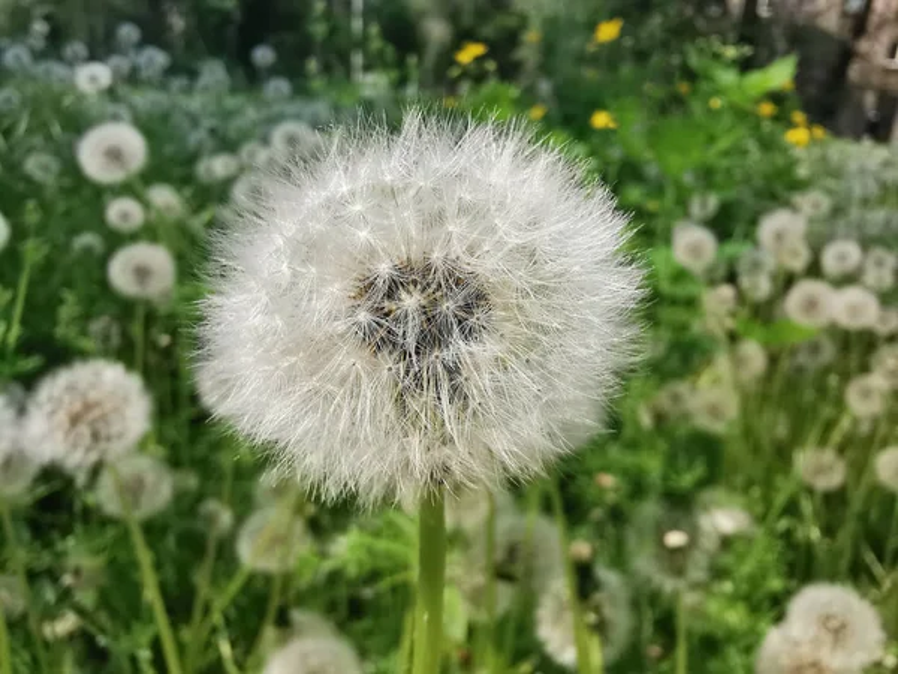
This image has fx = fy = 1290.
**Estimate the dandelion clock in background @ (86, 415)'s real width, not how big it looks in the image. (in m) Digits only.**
0.044

